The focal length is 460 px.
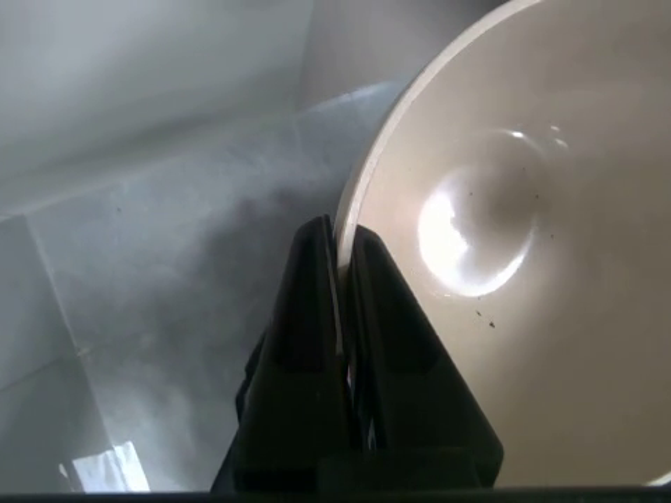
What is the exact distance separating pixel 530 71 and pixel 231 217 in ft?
2.001

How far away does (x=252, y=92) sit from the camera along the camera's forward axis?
0.383 meters

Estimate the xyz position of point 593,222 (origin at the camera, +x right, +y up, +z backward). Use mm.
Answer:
(94, 10, -172)

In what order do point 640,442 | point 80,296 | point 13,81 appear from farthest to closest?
point 80,296 > point 13,81 > point 640,442

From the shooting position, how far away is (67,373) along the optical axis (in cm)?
64.5

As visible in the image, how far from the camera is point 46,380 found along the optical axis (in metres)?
0.589

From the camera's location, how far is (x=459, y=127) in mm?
151

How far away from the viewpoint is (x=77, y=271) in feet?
2.211

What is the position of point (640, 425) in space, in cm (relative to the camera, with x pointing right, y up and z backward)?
(9.5, -5.5, -14.7)

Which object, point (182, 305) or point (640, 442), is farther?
point (182, 305)

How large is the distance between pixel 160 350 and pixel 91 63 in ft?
1.859

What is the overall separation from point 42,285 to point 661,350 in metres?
0.738

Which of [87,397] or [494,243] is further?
[87,397]

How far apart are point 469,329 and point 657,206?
76 millimetres

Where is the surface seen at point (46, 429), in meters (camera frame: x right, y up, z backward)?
(-0.372, -0.230, -0.556)

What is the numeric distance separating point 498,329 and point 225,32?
0.220 metres

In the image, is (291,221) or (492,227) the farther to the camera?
(291,221)

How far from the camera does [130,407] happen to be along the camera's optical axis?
0.718m

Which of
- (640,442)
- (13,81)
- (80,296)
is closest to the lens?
(640,442)

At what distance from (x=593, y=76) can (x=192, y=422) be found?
75.7 centimetres

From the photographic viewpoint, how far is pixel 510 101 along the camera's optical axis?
0.496 ft

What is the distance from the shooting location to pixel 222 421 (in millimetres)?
757

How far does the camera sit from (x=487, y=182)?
0.550 ft
